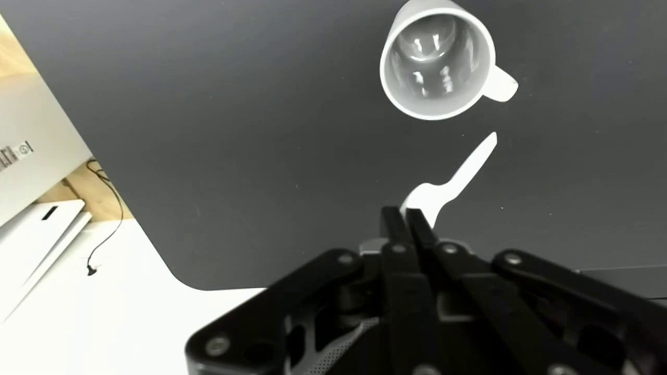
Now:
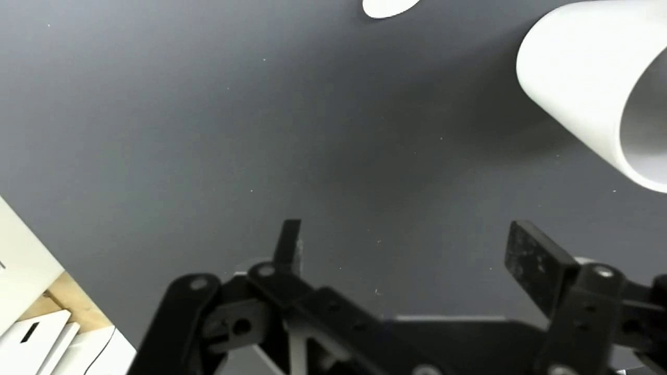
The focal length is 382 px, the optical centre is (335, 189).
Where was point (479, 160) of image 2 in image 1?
[368, 98]
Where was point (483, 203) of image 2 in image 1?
[372, 130]
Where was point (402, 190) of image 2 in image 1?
[316, 112]
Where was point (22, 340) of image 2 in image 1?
[42, 218]
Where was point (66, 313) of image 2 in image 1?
[81, 203]
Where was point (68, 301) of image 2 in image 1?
[83, 193]
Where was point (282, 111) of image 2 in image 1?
[234, 40]
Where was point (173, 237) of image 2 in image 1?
[157, 122]
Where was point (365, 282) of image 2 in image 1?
[289, 178]
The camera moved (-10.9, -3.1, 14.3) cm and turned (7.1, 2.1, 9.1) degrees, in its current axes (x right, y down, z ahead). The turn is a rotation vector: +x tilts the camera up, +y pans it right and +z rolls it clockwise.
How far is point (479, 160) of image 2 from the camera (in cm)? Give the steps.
Match in image 1: (368, 98)
Lens distortion: small
Corrected for the turn = (368, 98) rotated by (-7.1, -2.1, -9.1) degrees = (343, 144)
Parallax in x = 343 − 479 = -136 px
Pixels from centre = 343 − 335 = 8 px
Depth = (focal length × move right − pixels from centre × move ahead) / parallax = (382 × (-10.9) − 8 × 14.3) / (-136) = (-4163.8 − 114.4) / (-136) = -4278.2 / (-136) = 31.5 cm
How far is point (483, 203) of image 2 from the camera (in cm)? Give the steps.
Match in image 1: (372, 130)
Lens distortion: small
Corrected for the turn = (372, 130) rotated by (-7.1, -2.1, -9.1) degrees = (352, 174)
Parallax in x = 352 − 483 = -131 px
Pixels from centre = 352 − 335 = 17 px
Depth = (focal length × move right − pixels from centre × move ahead) / parallax = (382 × (-10.9) − 17 × 14.3) / (-131) = (-4163.8 − 243.1) / (-131) = -4406.9 / (-131) = 33.6 cm
